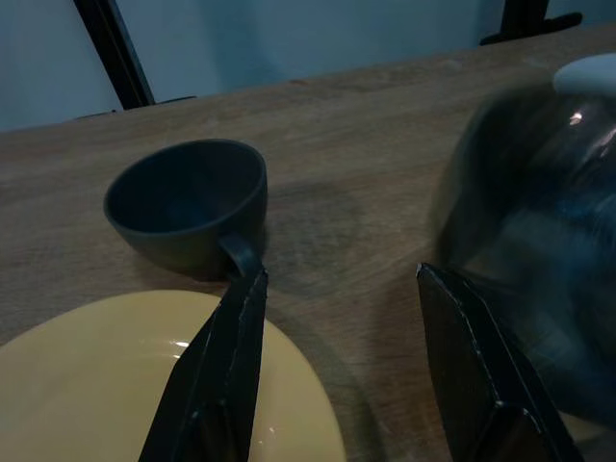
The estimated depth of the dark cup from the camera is 10.5 inches.
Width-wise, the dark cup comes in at 3.5 inches.
